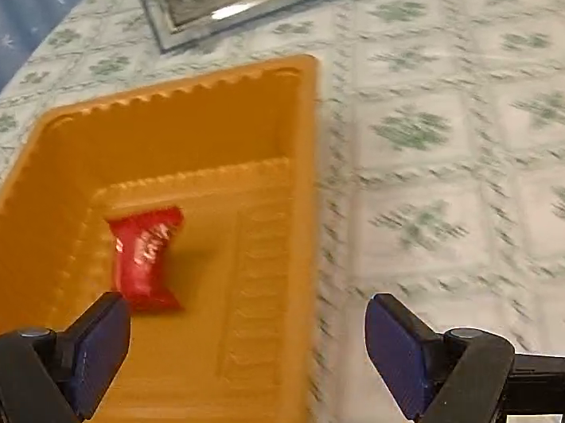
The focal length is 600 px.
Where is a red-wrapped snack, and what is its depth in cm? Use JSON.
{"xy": [140, 235], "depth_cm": 33.6}
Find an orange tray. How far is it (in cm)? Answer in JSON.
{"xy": [211, 386], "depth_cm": 28.7}
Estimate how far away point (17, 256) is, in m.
0.352
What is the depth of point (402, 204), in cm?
34.4
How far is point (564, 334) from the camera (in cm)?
24.5
